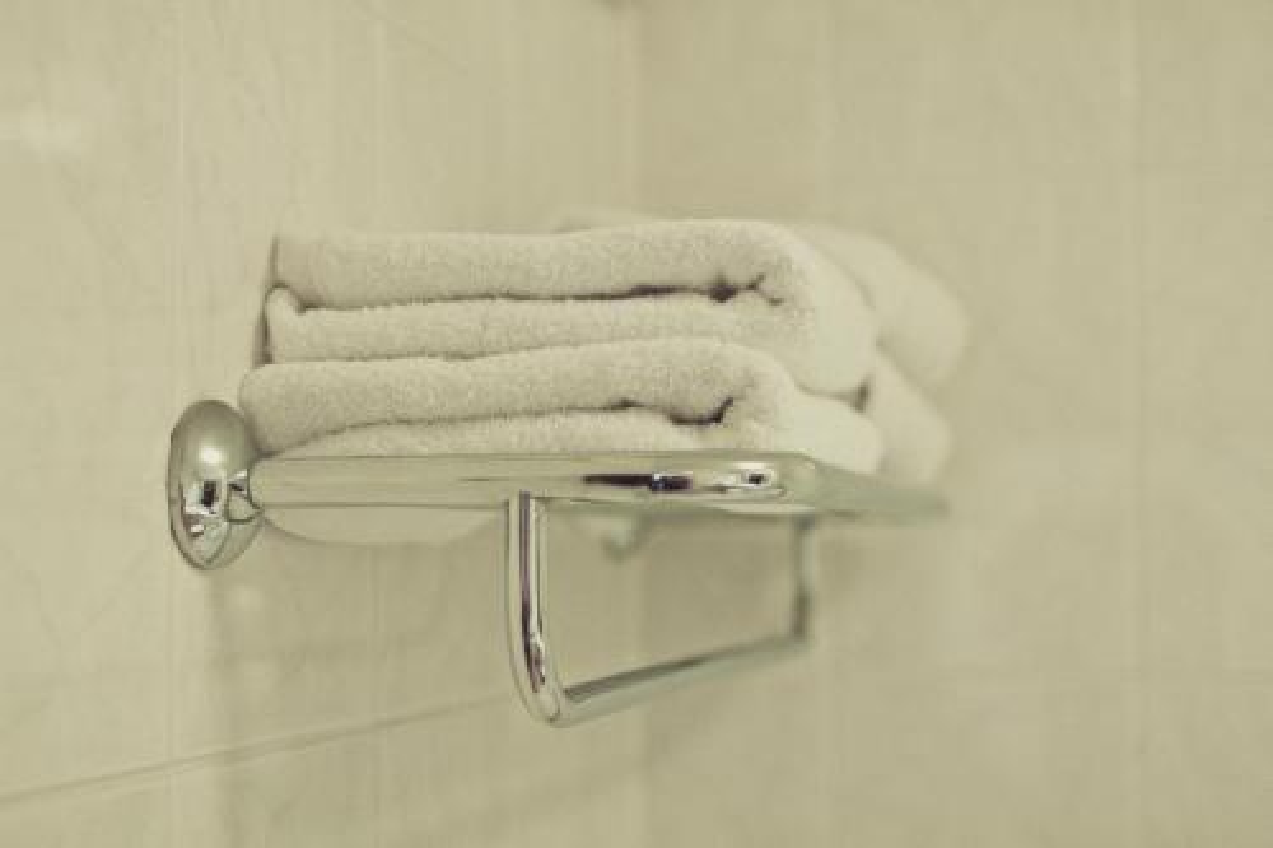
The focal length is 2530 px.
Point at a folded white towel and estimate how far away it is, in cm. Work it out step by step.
Pixel: (556, 406)
Opposite edges: (240, 401), (877, 431)
Span in the image = √((877 - 240)² + (431 - 401)²) = 638 px
Physical span ≈ 27.0 cm
Depth = focal length × physical span / span in the image = 2530 × 27.0 / 638 = 107.1 cm
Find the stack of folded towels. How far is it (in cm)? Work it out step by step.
Pixel: (604, 347)
Opposite edges: (268, 342), (961, 347)
Span in the image = √((961 - 268)² + (347 - 342)²) = 693 px
Physical span ≈ 30.1 cm
Depth = focal length × physical span / span in the image = 2530 × 30.1 / 693 = 109.9 cm
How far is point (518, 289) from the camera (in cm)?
110.7
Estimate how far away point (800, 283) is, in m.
1.081
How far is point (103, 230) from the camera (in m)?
1.027
